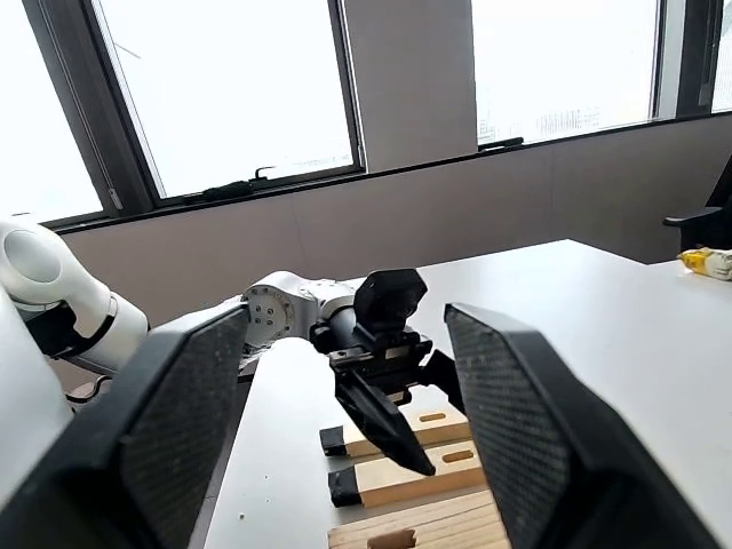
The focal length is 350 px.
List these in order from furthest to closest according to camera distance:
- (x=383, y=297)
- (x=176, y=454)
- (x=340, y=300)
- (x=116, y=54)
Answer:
(x=116, y=54) → (x=340, y=300) → (x=383, y=297) → (x=176, y=454)

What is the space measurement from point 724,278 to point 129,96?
1.734 m

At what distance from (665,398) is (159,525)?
49.1 cm

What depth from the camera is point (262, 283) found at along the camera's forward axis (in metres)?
0.317

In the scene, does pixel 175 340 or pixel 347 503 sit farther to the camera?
pixel 347 503

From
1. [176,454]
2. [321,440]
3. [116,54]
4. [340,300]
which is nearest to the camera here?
[176,454]

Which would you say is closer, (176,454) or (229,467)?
(176,454)

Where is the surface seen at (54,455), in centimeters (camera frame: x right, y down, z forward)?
(-4.4, 2.3, 5.0)

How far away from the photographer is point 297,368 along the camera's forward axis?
22.10 inches

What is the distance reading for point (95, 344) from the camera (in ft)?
1.071

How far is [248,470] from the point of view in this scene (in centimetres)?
38.8

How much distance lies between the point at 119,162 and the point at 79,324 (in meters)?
1.265

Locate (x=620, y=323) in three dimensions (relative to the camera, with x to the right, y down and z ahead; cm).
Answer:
(39.0, 4.3, 52.1)

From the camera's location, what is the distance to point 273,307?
31.3cm

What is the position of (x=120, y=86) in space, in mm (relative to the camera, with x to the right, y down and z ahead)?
(-841, -730, 1214)

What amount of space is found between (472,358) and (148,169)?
5.124 ft

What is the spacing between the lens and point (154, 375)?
0.208 ft

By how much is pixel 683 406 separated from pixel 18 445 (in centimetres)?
57.7

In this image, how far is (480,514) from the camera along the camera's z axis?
27.6cm

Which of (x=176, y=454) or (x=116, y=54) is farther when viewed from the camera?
(x=116, y=54)

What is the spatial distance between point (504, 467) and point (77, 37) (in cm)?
168.2

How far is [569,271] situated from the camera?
714 millimetres

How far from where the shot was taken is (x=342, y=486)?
13.03 inches
